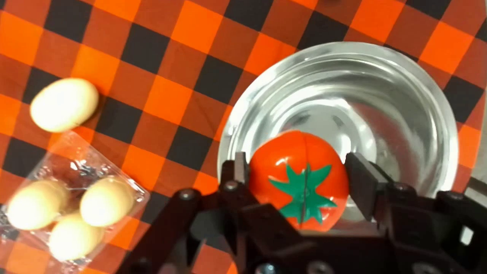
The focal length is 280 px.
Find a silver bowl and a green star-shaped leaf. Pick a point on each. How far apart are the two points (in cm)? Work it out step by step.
Silver bowl: pixel (347, 91), depth ≈ 26.5 cm
Green star-shaped leaf: pixel (299, 187), depth ≈ 14.6 cm
Offset in the image plane ≈ 9.8 cm
Depth offset = 26.5 - 14.6 = 11.9 cm
Total distance = √(offset in the image plane² + depth offset²) = √(9.8² + 11.9²) = 15.4 cm
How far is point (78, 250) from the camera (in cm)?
26.4
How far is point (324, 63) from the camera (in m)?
0.221
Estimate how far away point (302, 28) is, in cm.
28.1
